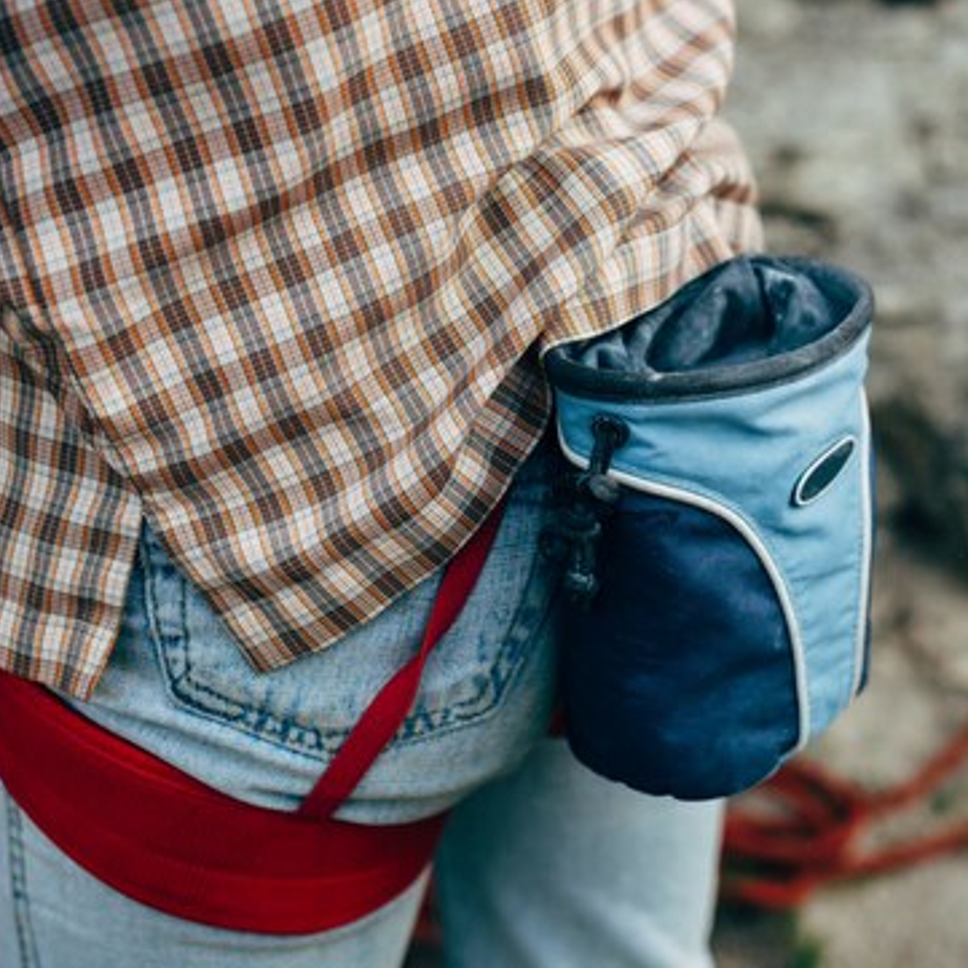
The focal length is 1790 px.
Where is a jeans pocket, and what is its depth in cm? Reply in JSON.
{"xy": [363, 655], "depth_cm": 64.8}
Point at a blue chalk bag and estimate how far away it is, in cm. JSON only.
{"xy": [717, 529], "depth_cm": 63.6}
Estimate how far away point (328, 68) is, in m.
0.589
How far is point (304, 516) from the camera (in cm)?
63.6
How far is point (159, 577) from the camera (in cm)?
62.9
